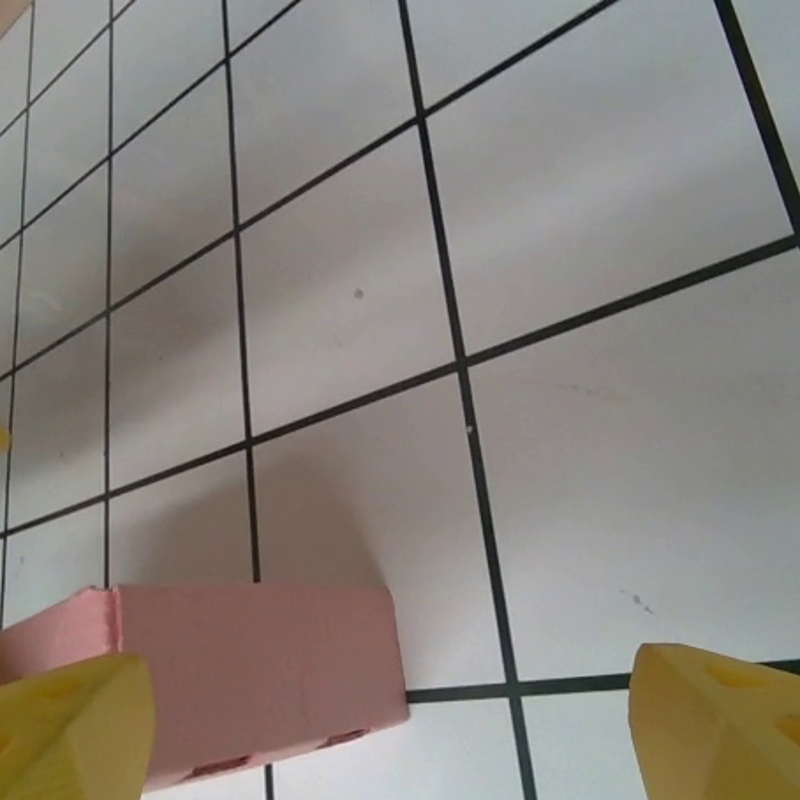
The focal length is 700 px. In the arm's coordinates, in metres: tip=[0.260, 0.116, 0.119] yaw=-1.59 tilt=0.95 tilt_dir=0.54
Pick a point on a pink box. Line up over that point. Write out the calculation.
Pink box: at (270, 674)
Going straight down, the gripper lands at: (648, 662)
Error right in the picture ≈ -0.076 m
Error up in the picture ≈ 0.000 m
Picture right, in the arm's axes = (cos(yaw), sin(yaw)) = (cos(-1.59), sin(-1.59)) = (-0.019, -1.000)
Picture up, in the arm's axes = (-sin(yaw), cos(yaw)) = (1.000, -0.019)
Move = error right × picture right + error up × picture up = -0.076 × (-0.019, -1.000) + 0.000 × (1.000, -0.019) = (0.001, 0.076) m
Goal = tip + move = (0.260, 0.116) + (0.001, 0.076) = (0.261, 0.192) m
Length of the move = √(0.001² + 0.076²) = 0.076 m
Lined up before the move (within 0.02 m)? 0.076 ≥ 0.02, so no
